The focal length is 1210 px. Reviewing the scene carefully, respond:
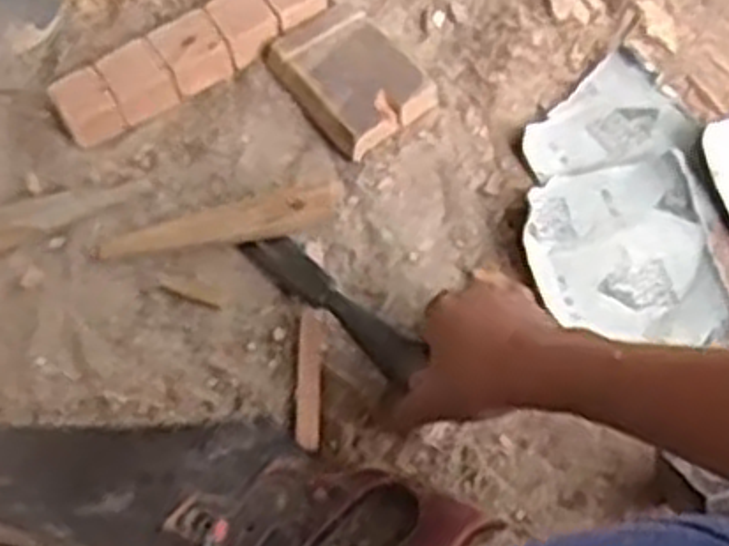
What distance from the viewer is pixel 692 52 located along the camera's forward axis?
819 millimetres

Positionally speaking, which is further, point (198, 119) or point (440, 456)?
point (198, 119)

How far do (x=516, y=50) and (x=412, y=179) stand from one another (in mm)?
117

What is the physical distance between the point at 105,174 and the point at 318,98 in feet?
0.47

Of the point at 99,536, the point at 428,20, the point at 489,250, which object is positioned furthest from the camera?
the point at 428,20

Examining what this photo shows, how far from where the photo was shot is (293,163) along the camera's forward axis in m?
0.77

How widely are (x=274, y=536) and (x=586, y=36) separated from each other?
398mm

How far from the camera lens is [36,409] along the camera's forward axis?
694 mm

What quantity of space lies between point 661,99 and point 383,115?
0.595 feet

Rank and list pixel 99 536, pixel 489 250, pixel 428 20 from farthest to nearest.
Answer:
1. pixel 428 20
2. pixel 489 250
3. pixel 99 536

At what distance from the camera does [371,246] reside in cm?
75.0

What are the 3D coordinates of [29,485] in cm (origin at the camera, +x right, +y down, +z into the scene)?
(-18.0, 11.4, 64.2)

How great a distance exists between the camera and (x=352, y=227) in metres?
0.75

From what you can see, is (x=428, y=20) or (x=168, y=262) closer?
(x=168, y=262)

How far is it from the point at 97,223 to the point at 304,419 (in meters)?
0.18

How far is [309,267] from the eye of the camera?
2.403 ft

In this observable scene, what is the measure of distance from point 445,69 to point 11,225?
0.30 metres

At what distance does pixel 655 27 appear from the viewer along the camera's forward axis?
0.82 meters

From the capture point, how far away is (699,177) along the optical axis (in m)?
0.76

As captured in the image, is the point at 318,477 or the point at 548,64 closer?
the point at 318,477

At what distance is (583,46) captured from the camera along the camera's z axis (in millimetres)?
812

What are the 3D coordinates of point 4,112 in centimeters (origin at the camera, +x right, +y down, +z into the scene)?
(-23.2, -10.3, 78.3)

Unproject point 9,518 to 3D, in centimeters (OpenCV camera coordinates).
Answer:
(-19.0, 13.1, 63.9)
